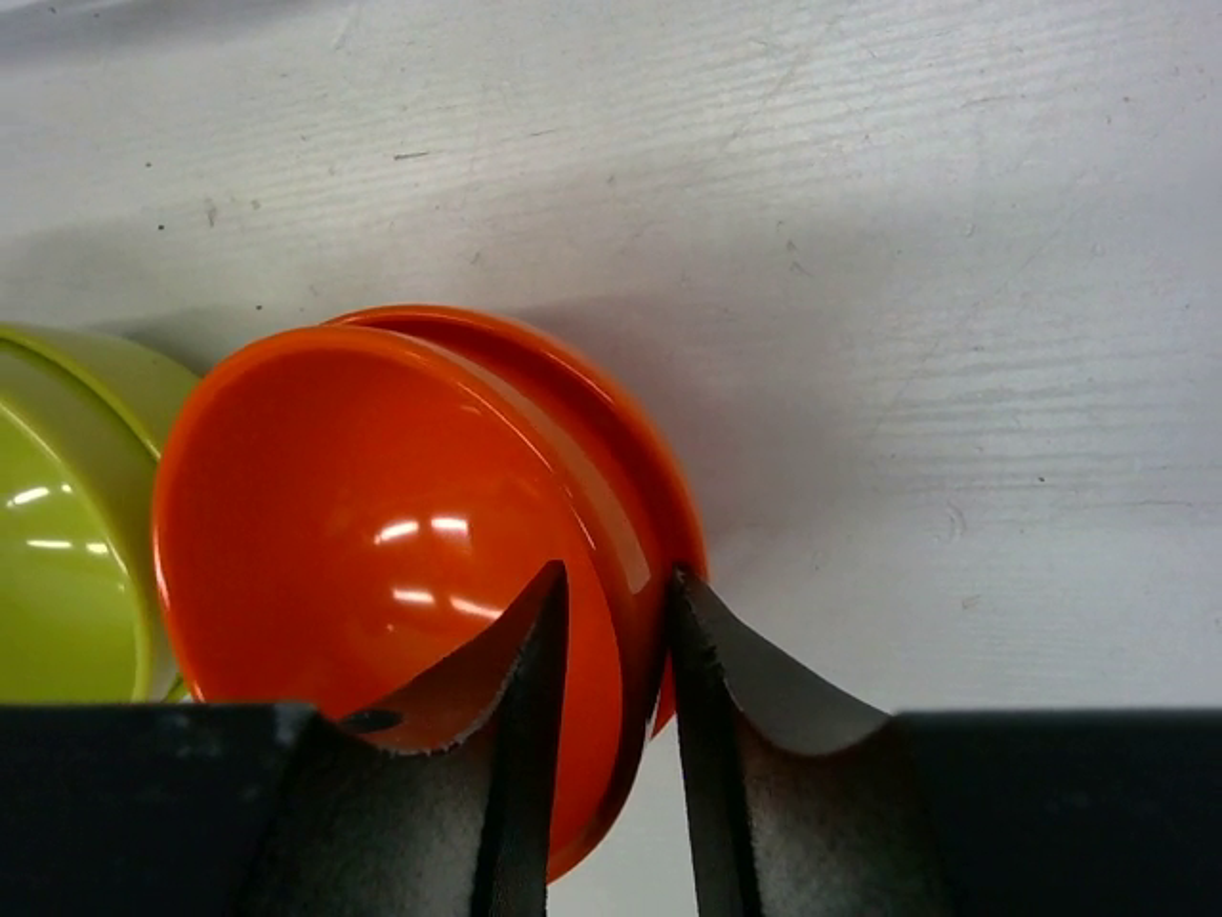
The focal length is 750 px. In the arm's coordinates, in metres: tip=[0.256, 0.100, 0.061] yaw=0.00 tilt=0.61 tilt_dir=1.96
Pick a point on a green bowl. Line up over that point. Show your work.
Green bowl: at (83, 639)
Spot straight below the gripper: (669, 481)
Offset right in the image ≈ -0.159 m
Offset up in the image ≈ -0.047 m
Image right, in the arm's axes = (cos(yaw), sin(yaw)) = (cos(0.00), sin(0.00)) = (1.000, 0.000)
Image up, in the arm's axes = (-sin(yaw), cos(yaw)) = (0.000, 1.000)
Move = offset right × image right + offset up × image up = -0.159 × (1.000, 0.000) + (-0.047) × (0.000, 1.000) = (-0.159, -0.047) m
Goal = tip + move = (0.256, 0.100) + (-0.159, -0.047) = (0.097, 0.053) m
Length of the move = √((-0.159)² + (-0.047)²) = 0.166 m
Lined up before moving (within 0.02 m)? 0.166 ≥ 0.02, so no
